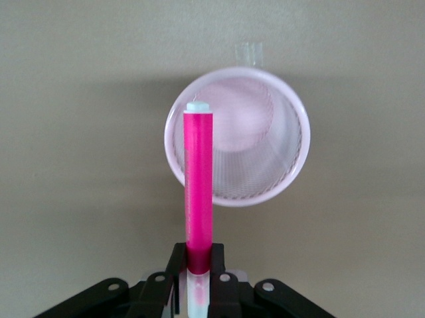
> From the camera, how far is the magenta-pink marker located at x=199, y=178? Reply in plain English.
Looks like 13.2 centimetres.
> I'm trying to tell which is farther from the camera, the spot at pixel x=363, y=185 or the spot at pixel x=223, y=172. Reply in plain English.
Probably the spot at pixel x=363, y=185.
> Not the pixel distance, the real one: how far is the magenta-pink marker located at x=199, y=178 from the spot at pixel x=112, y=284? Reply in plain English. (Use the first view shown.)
That's roughly 6.1 centimetres.
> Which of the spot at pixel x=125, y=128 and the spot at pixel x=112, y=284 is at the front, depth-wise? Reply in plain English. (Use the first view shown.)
The spot at pixel x=112, y=284 is the nearer one.
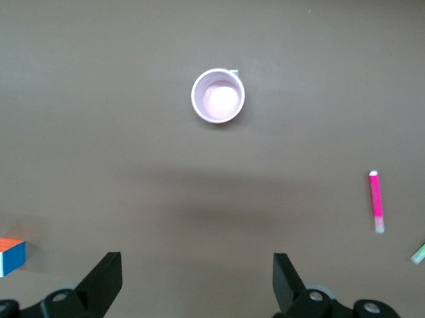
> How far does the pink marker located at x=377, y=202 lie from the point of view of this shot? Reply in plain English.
I'd estimate 52.3 centimetres.
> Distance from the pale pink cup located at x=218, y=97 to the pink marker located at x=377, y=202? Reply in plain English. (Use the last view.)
39.0 centimetres
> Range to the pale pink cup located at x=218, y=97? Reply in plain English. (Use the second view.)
Approximately 52.0 centimetres.
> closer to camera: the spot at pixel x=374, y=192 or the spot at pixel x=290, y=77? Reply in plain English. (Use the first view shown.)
The spot at pixel x=290, y=77, it seems.
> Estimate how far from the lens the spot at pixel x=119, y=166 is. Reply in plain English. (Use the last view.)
It's roughly 56.5 centimetres from the lens.
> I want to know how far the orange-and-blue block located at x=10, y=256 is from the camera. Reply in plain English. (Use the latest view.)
58.4 centimetres or so.
